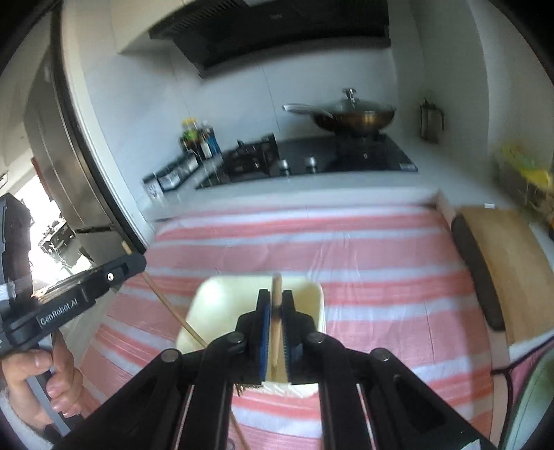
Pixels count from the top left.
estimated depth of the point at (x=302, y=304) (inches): 9.7
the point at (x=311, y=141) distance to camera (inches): 34.3
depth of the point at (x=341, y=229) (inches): 18.7
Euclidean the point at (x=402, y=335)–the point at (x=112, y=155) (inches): 38.9
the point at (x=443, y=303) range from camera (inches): 10.4
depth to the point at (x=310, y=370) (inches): 2.8
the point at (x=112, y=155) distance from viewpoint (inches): 23.1
